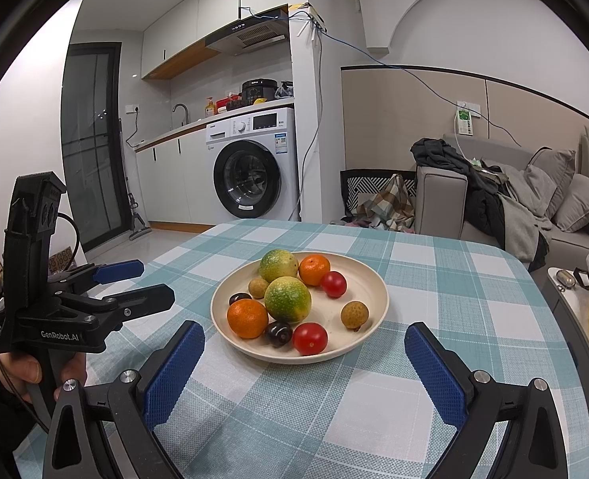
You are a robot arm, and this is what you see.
Measured in 3D, the distance from pixel x=118, y=167 to pixel x=433, y=362 is 2.606 metres.
Of pixel x=212, y=180 and pixel x=499, y=183, the one in front from the camera's view is pixel x=499, y=183.
The real-world distance between pixel x=387, y=128 and pixel x=349, y=371 is approximately 1.621 metres.
The range from the camera to pixel x=433, y=362 is 0.073 metres.
The distance between the lens and pixel x=385, y=406 is 0.146 metres.
The straight-line distance between pixel x=212, y=180 and pixel x=385, y=406 is 1.689 metres.
In this image, the depth of pixel x=349, y=371 is roughly 0.186 metres.
